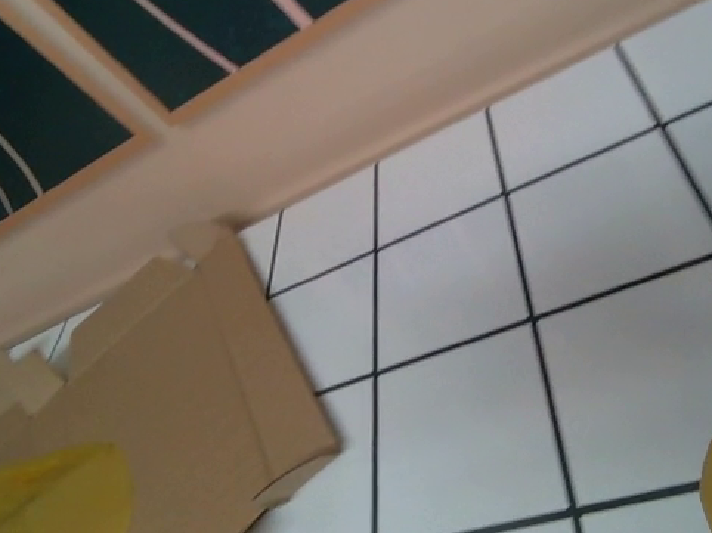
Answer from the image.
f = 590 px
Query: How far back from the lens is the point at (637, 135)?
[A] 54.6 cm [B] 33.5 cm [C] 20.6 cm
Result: B
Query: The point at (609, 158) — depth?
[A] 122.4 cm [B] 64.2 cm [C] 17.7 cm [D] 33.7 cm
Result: D
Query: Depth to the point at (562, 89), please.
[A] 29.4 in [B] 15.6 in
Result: B
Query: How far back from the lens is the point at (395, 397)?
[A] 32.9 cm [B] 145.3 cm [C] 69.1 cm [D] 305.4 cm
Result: A
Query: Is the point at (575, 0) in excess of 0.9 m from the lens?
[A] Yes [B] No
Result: B
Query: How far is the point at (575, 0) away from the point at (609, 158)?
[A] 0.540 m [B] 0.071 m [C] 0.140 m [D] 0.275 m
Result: C
